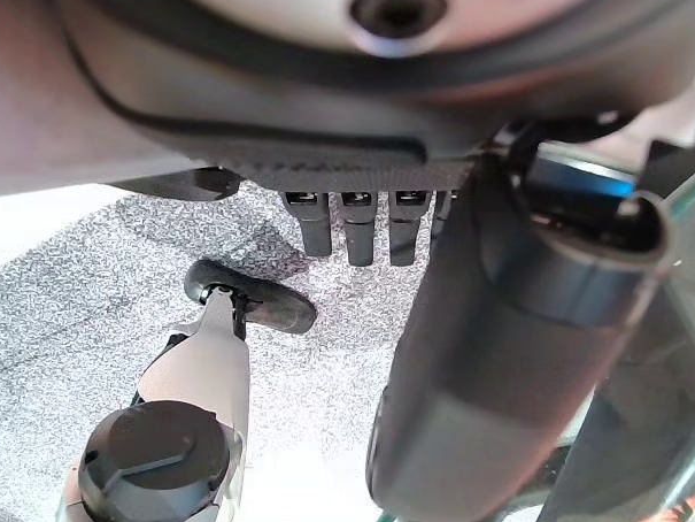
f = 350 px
[request] Now determine: the spot at pixel (16, 340) or the spot at pixel (269, 466), which is farther from the camera?
[reply] the spot at pixel (269, 466)
[request] Now determine: the spot at pixel (148, 54) or the spot at pixel (64, 406), which is farther from the camera?
[reply] the spot at pixel (64, 406)
[request] Now determine: the spot at pixel (347, 69) or the spot at pixel (194, 436), which is farther from the camera?
[reply] the spot at pixel (194, 436)
[request] From the viewpoint of this shot, is the spot at pixel (128, 159) under 40 mm away? Yes or no?
[reply] no
[request] If I drew a straight line from the spot at pixel (128, 159) to the spot at pixel (194, 436), how long would it be (mm)? Roughly is fine.
[reply] 231 mm
[request] What's the 3D distance the spot at pixel (269, 466) to the spot at pixel (64, 406) (mm)? Roughly is fine.
[reply] 391 mm
